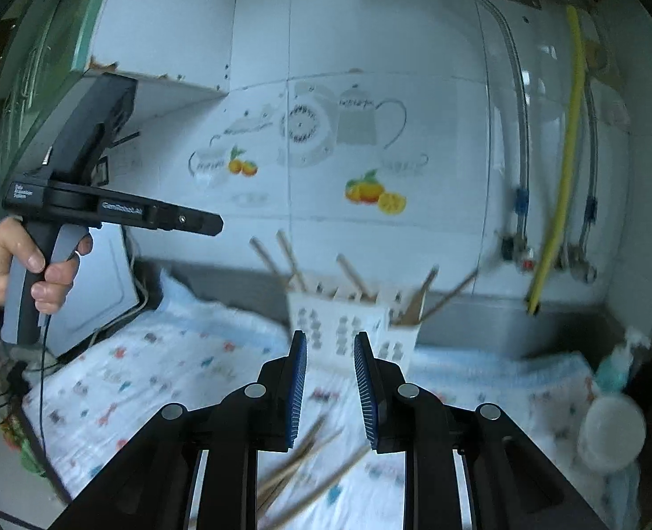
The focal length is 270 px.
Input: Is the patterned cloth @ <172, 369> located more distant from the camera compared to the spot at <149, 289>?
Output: no
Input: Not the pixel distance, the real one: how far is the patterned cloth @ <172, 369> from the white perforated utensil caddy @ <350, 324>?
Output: about 32.2 cm
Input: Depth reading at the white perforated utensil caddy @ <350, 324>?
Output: about 36.8 cm
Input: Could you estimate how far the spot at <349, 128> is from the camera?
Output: about 39.6 cm
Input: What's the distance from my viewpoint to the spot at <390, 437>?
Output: about 6.4 cm
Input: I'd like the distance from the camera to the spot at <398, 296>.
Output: about 40.0 cm
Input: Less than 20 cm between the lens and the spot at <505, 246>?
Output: no
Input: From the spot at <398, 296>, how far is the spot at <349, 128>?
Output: about 27.4 cm
